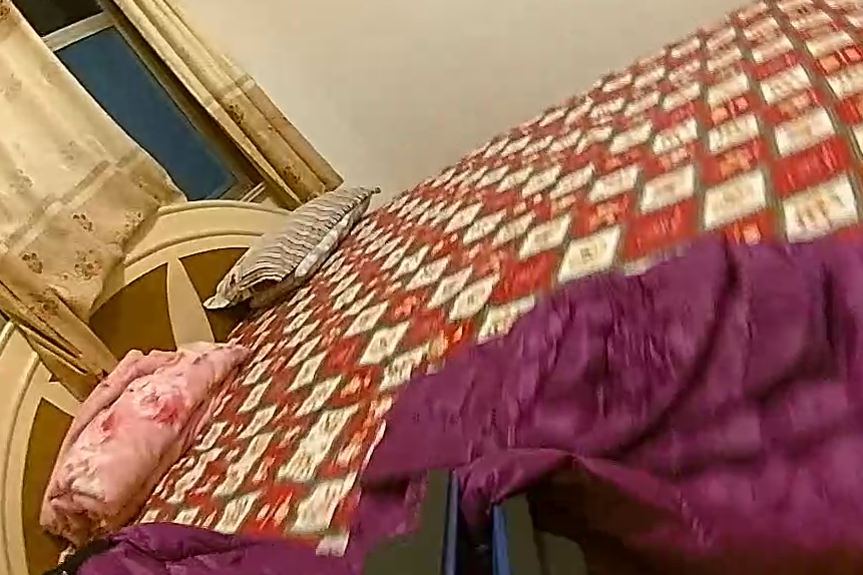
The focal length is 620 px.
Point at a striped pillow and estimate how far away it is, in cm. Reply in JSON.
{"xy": [285, 256], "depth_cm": 188.5}
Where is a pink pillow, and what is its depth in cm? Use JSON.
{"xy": [139, 420], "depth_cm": 122.7}
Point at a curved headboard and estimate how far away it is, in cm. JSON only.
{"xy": [150, 307], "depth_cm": 183.7}
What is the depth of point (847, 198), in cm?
51.2
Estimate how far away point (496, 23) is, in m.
2.424
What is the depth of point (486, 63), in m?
2.547
